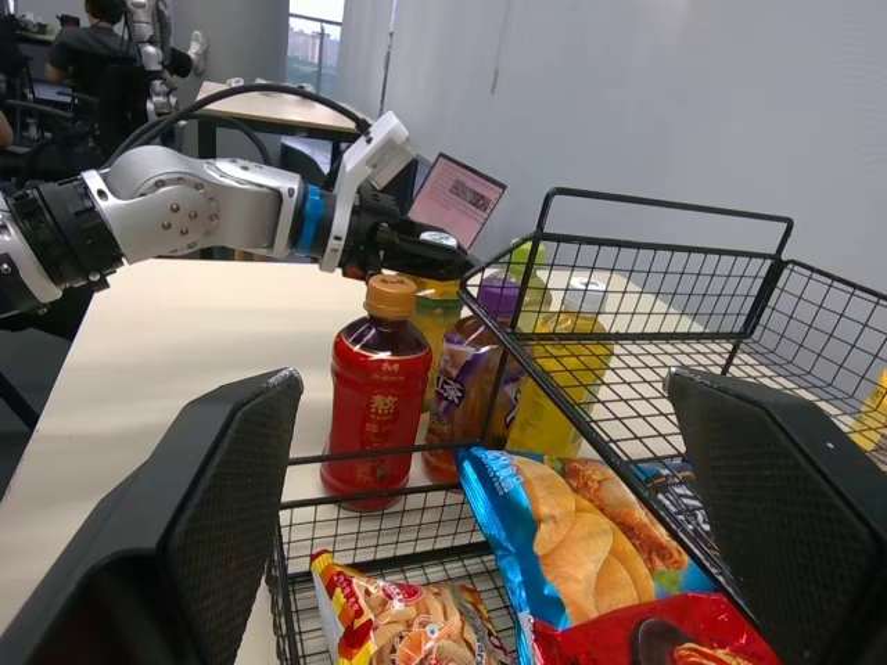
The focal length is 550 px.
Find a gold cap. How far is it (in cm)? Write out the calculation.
Pixel: (390, 291)
Endpoints: (366, 296), (415, 296)
Size in the image = 415 - 366 = 49 px
Physical size ≈ 2.8 cm
Distance = focal length × physical size / size in the image = 550 × 2.8 / 49 = 31.4 cm
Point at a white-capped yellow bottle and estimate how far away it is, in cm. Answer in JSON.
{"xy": [577, 356], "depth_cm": 36.1}
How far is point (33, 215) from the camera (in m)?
0.292
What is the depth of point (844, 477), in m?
0.063
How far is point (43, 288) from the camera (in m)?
0.303
